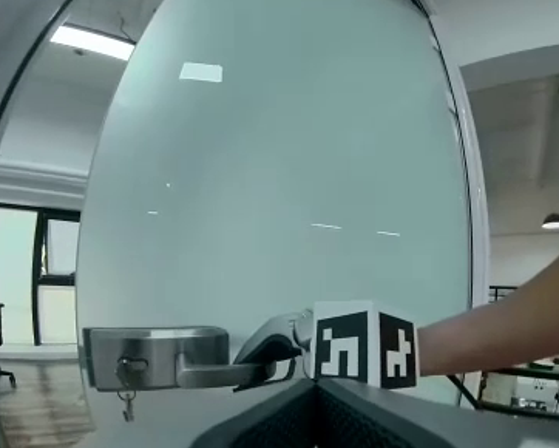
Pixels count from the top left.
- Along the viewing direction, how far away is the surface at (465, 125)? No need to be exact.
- 69 cm
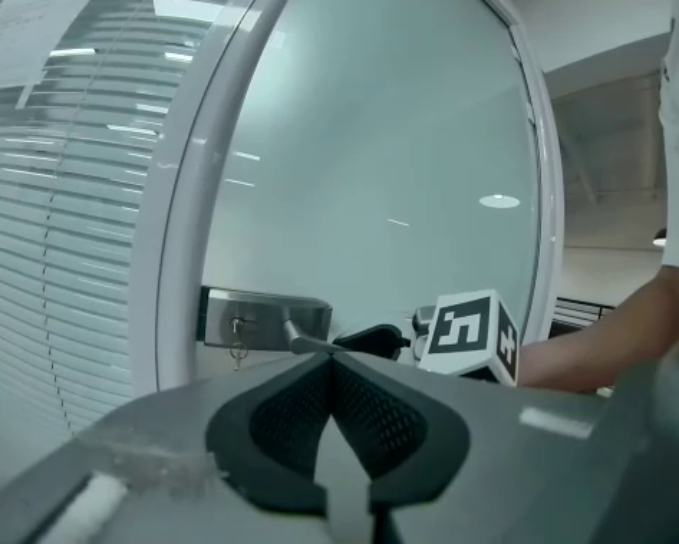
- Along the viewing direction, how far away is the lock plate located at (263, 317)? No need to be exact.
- 27 cm
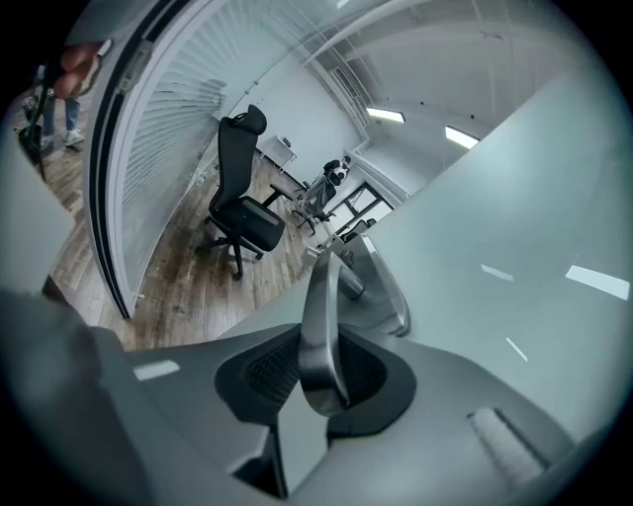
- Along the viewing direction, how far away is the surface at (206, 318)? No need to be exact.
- 82 cm
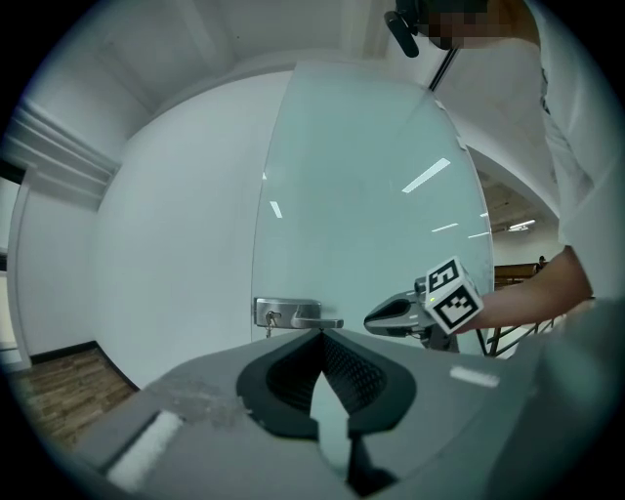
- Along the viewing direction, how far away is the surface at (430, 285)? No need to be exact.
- 18 cm
